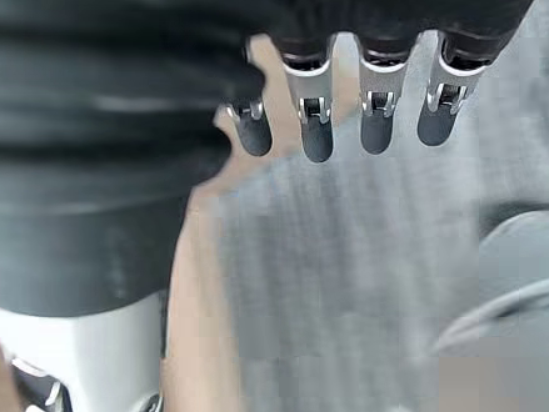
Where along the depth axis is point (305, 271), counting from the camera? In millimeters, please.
728
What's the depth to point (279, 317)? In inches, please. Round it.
30
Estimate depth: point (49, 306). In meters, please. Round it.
0.06
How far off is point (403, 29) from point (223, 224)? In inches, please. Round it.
30
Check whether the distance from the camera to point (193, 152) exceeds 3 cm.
Yes
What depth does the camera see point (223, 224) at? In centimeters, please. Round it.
84
